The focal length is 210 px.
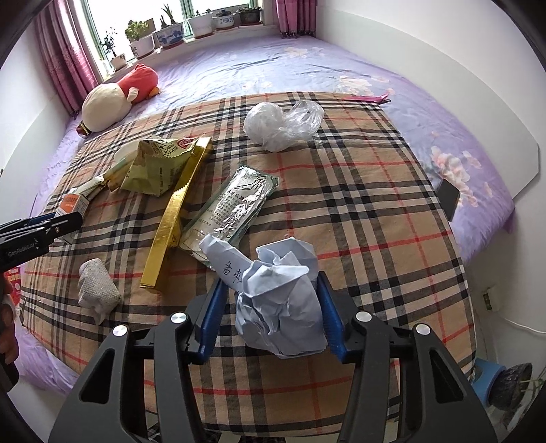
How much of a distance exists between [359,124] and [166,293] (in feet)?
0.879

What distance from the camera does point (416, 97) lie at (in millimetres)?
674

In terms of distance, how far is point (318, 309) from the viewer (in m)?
0.086

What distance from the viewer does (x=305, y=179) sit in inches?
6.99

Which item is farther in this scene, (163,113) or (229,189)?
(163,113)

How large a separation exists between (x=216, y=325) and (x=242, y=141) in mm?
186

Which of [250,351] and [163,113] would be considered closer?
[250,351]

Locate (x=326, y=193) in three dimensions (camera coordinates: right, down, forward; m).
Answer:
(0.044, -0.025, 0.169)

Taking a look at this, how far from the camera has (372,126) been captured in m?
0.220

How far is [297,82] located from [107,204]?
35.84 inches

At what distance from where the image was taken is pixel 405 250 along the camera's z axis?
0.450 ft

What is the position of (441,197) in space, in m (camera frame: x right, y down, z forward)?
(0.485, -0.078, 0.454)

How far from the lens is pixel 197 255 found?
14.2 cm

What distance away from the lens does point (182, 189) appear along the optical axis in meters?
0.156

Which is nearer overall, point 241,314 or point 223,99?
point 241,314

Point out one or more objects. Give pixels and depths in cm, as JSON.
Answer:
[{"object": "crumpled paper ball", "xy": [282, 303], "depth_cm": 8.2}]

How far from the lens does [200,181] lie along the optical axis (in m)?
0.187

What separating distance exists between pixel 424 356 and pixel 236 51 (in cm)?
166.1
